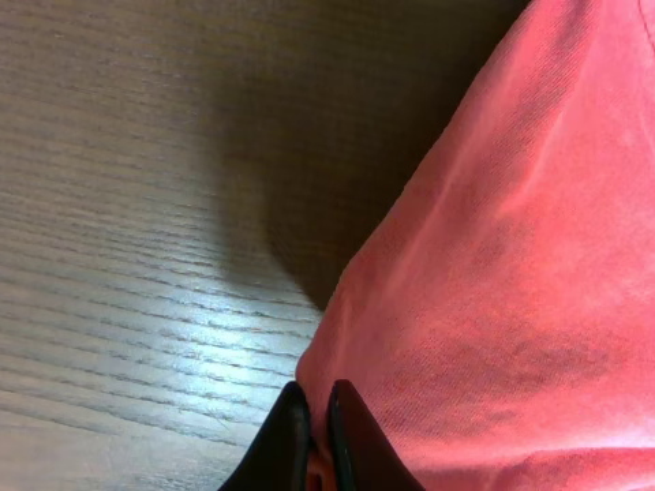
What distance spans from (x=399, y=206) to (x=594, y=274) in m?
0.077

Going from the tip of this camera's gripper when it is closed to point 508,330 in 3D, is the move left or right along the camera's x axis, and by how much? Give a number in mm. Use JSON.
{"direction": "right", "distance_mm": 67}

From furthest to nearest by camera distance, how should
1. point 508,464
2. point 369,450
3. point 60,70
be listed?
1. point 508,464
2. point 60,70
3. point 369,450

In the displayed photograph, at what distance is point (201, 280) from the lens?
15.3cm

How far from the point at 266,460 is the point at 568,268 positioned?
0.446ft

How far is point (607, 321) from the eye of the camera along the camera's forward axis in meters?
0.163

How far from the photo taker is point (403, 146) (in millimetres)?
152

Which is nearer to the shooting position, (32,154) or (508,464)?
(32,154)

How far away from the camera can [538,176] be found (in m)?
0.149

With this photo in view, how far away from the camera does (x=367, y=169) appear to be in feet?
0.498

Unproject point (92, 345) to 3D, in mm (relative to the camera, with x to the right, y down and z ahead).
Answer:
(-83, 35, 154)

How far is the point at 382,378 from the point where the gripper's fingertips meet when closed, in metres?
0.062

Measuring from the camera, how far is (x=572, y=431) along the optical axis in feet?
0.551

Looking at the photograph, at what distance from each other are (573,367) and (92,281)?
17.5 cm

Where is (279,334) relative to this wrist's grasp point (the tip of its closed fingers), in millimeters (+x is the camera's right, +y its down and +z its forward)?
(-15, -2, 64)

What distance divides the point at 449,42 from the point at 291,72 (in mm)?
53

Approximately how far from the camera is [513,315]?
0.516ft

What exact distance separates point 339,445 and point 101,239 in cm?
11.6

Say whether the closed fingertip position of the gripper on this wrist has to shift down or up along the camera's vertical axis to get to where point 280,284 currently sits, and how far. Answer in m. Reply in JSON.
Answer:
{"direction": "up", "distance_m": 0.020}

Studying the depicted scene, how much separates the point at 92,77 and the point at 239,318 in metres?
0.092

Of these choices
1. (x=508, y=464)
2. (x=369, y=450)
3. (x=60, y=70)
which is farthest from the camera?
(x=508, y=464)

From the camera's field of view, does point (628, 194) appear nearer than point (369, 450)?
No

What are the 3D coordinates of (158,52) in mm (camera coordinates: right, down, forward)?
(-54, -61, 139)

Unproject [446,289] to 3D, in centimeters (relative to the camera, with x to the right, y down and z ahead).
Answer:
(4.1, 1.5, 15.2)

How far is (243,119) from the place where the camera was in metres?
0.145

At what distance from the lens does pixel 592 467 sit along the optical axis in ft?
0.570

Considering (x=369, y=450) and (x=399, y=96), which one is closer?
(x=369, y=450)
